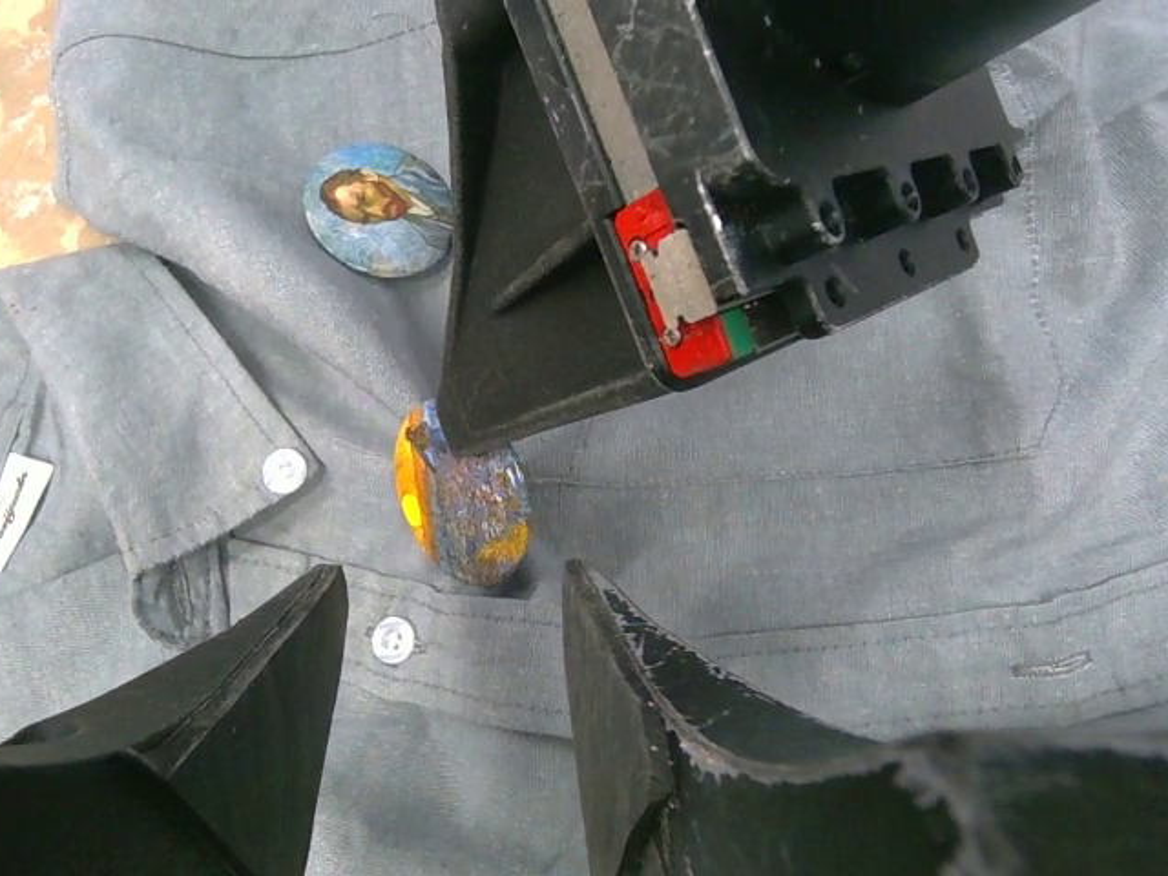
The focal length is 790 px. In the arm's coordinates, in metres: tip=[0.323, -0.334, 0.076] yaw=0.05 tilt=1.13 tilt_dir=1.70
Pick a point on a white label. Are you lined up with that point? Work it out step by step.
White label: at (24, 475)
Spot straight below the gripper: (498, 605)
Gap right in the image ≈ -0.136 m
Gap up in the image ≈ 0.038 m
Image right, in the arm's axes = (cos(yaw), sin(yaw)) = (cos(0.05), sin(0.05)) = (0.999, 0.050)
Image up, in the arm's axes = (-sin(yaw), cos(yaw)) = (-0.050, 0.999)
Move = gap right × image right + gap up × image up = -0.136 × (0.999, 0.050) + 0.038 × (-0.050, 0.999) = (-0.138, 0.031) m
New position = tip + move = (0.323, -0.334) + (-0.138, 0.031) = (0.185, -0.303) m
Distance to move = √((-0.138)² + 0.031²) = 0.141 m
Lined up (within 0.02 m)? 0.141 ≥ 0.02, so no
